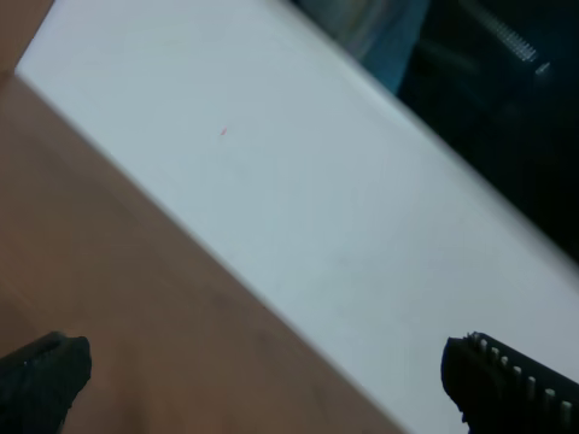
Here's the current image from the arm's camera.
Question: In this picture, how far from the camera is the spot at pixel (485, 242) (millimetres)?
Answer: approx. 606 mm

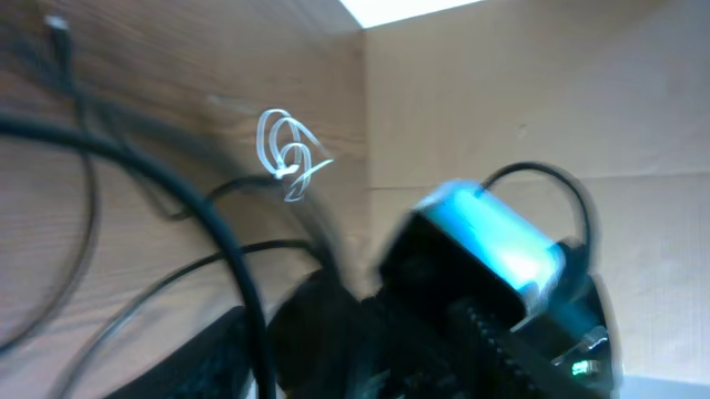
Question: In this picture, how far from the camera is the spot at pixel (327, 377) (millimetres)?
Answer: approx. 115 mm

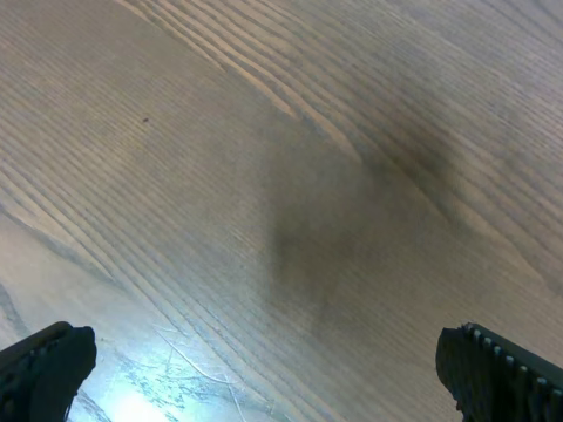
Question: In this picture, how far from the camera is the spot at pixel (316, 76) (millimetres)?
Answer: approx. 318 mm

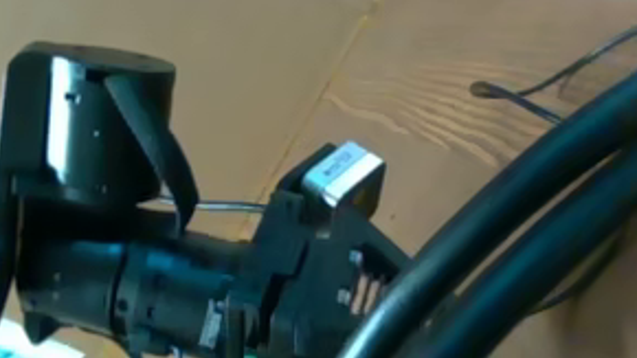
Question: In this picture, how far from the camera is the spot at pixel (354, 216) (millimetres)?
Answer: approx. 300 mm

